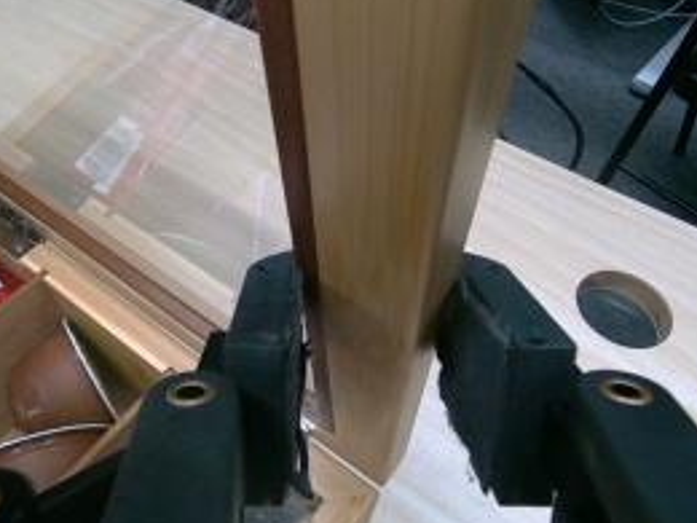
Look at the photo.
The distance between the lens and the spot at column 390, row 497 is 0.250 m.
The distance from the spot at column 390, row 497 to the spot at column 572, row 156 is 1.242 m.
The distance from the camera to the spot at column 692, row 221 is 1.223 m.
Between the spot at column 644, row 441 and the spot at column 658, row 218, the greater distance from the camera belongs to the spot at column 658, row 218.
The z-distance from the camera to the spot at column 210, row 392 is 0.067 m.
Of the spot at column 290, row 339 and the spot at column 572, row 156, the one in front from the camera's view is the spot at column 290, row 339.
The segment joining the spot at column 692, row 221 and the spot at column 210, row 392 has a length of 1.365 m.
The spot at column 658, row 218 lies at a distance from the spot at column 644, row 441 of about 0.342 m.
